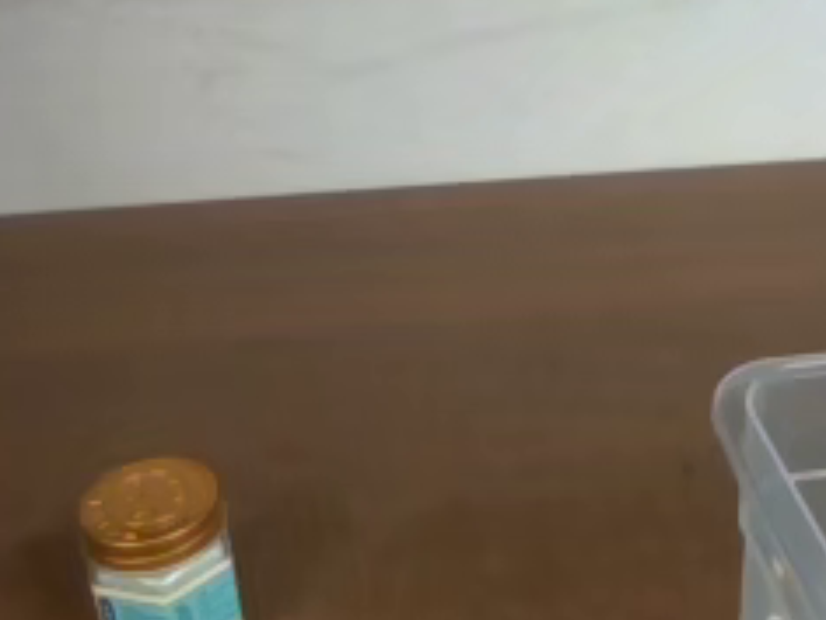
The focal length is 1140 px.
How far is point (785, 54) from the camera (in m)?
0.613
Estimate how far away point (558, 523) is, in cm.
37.8
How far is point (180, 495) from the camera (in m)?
0.314
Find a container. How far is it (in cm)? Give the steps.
Pixel: (152, 509)
Opposite edges: (90, 577), (229, 556)
Span in pixels = sqrt((229 - 90)^2 + (577 - 556)^2) = 141 px
Actual span: about 3.7 cm
Distance from the camera = focal length * actual span / span in pixels = 1140 * 3.7 / 141 = 29.9 cm
